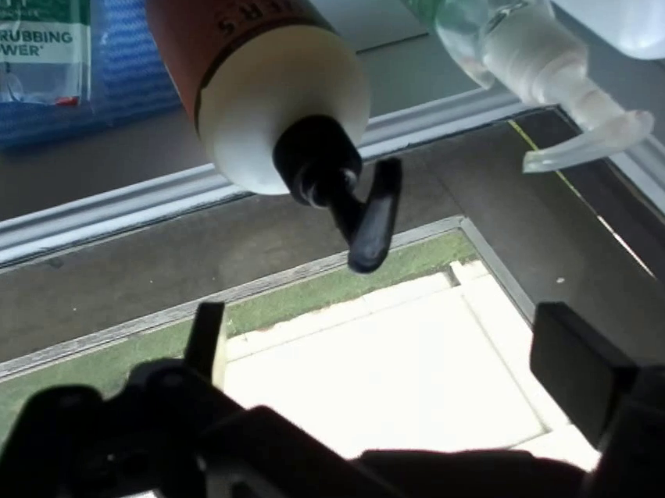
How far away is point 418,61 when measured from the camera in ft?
1.147

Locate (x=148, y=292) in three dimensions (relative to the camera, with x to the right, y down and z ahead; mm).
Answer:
(-122, 29, 367)

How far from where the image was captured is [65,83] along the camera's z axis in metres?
0.256

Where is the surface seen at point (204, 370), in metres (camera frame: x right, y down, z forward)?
(-0.028, 0.026, 0.122)

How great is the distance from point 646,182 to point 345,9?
0.593 feet

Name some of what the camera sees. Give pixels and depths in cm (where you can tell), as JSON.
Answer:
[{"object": "orange bottle", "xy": [269, 89], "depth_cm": 19.5}, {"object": "clear bottle", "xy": [538, 54]}]

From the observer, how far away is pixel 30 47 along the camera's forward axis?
23.8cm

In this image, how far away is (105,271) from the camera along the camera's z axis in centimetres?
33.1

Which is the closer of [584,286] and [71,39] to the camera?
[71,39]

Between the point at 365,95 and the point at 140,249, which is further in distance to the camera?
the point at 140,249

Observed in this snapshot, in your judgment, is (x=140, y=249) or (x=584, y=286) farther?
(x=584, y=286)

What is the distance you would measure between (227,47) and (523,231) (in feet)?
0.912

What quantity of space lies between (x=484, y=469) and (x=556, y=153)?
0.127 m

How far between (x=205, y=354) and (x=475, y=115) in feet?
0.883

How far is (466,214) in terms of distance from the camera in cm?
42.9

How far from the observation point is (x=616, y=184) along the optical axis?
0.339 m

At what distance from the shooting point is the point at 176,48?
224 millimetres

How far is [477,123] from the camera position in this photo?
1.155 ft
